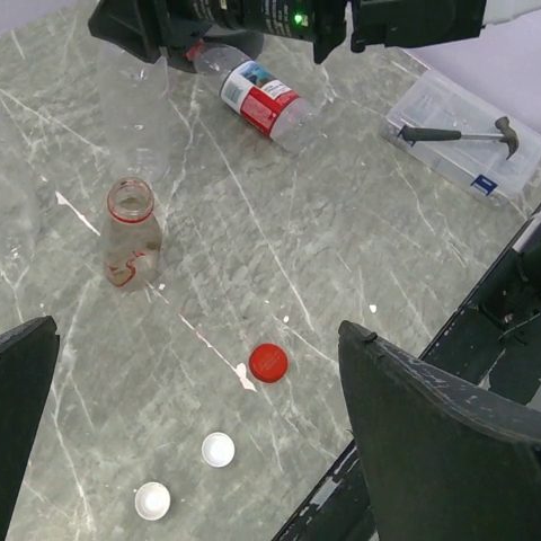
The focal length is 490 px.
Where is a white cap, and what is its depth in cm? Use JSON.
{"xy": [219, 444], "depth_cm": 45.8}
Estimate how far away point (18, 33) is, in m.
0.696
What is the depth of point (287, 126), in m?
0.628
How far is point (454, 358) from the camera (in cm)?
54.6
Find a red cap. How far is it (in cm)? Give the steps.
Location: (268, 357)
Edges: (249, 363), (287, 363)
Span in pixels = 287 - 249 = 38 px
Real span ≈ 4.0 cm
Depth = focal length · real span / span in pixels = 490 · 4.0 / 38 = 51.6 cm
